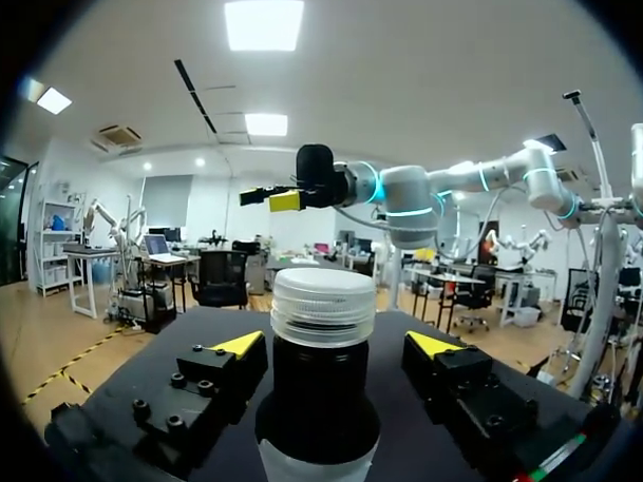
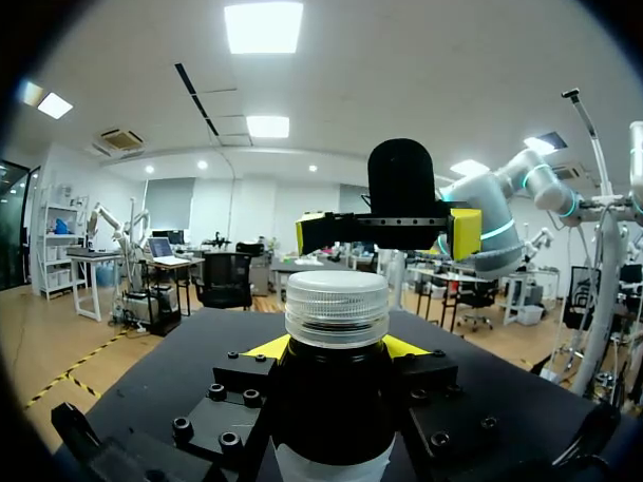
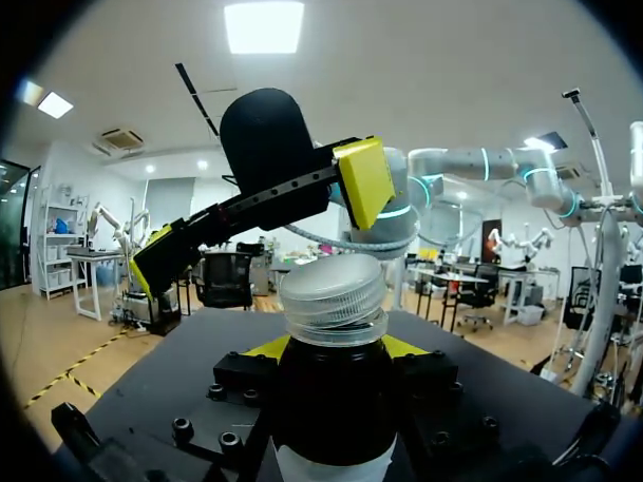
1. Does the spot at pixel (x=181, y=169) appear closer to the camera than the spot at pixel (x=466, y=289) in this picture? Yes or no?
no
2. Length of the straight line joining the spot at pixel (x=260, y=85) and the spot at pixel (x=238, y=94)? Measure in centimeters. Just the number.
28
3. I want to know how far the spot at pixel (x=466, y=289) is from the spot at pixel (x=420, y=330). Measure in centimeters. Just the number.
289
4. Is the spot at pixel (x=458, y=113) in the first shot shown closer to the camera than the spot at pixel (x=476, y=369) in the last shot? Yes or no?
no
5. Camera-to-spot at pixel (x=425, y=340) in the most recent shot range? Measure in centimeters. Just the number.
46
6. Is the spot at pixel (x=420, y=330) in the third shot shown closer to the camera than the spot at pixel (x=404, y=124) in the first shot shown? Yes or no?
yes
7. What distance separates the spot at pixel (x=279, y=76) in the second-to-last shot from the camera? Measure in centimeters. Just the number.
155
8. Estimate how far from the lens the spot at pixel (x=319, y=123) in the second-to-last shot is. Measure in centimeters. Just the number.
238
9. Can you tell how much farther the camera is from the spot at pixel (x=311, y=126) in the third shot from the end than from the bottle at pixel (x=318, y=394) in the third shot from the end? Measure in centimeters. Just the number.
244
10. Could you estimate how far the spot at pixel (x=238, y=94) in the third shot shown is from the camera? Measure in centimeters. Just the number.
176
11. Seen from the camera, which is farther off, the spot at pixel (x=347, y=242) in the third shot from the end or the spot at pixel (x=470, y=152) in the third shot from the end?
spot at pixel (x=347, y=242) in the third shot from the end
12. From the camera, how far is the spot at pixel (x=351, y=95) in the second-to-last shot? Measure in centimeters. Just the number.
182
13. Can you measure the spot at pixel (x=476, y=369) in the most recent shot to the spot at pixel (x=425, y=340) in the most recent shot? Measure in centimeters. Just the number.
18
